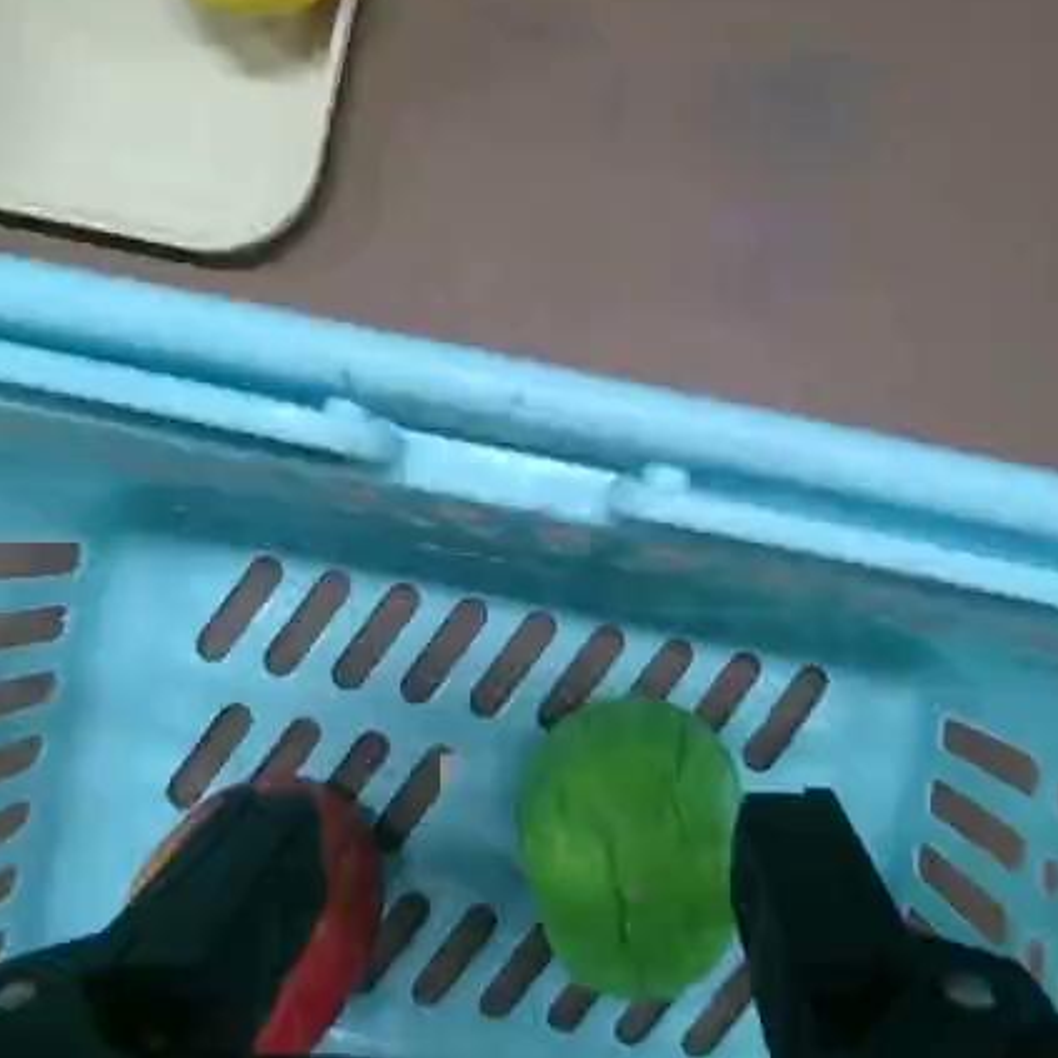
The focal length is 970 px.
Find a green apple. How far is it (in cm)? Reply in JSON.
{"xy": [631, 849], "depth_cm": 24.0}
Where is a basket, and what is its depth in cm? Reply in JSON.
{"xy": [541, 423], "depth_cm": 12.8}
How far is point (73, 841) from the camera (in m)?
0.297
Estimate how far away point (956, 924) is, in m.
0.260
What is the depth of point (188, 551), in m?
0.301
